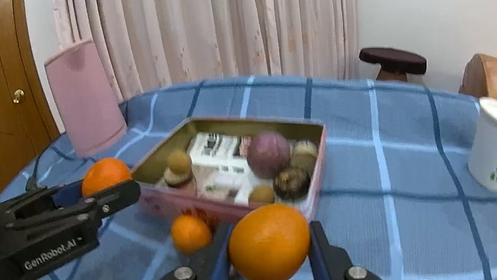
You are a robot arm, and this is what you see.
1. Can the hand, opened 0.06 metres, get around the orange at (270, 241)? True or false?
true
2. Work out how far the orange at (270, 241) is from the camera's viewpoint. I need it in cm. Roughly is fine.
around 9 centimetres
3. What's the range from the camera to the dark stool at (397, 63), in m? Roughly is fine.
around 1.57 metres
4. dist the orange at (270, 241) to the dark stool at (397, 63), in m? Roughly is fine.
around 2.01 metres
